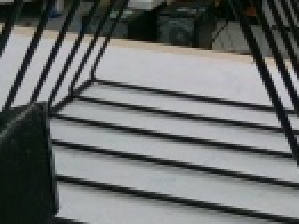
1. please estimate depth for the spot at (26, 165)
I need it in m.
It's about 0.090 m away.
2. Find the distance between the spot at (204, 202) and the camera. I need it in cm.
Approximately 24.5 cm.
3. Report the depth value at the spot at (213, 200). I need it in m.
Roughly 0.252 m.
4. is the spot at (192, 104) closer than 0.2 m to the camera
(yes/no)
No.
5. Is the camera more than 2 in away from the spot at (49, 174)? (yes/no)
Yes.
